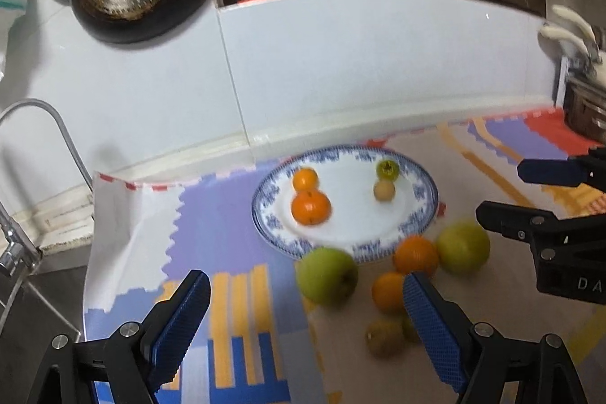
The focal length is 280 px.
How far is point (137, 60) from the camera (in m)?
0.29
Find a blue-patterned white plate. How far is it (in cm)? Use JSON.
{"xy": [365, 227], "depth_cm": 28.3}
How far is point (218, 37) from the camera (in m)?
0.31
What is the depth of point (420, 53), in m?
0.36
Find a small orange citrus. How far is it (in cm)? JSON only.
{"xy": [415, 254], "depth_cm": 20.8}
